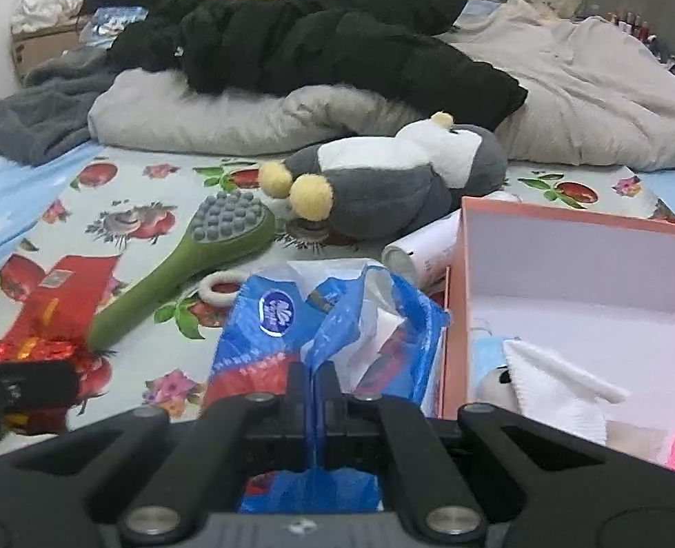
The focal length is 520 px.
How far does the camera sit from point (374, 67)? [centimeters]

Estimated at 72.7 centimetres.

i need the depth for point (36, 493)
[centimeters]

I'd estimate 6.0 centimetres.

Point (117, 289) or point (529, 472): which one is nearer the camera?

Should be point (529, 472).

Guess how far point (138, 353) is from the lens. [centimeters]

48.2 centimetres, roughly.

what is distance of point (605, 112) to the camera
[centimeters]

82.4 centimetres from the camera.

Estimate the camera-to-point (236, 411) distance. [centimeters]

Its depth is about 10.4 centimetres.

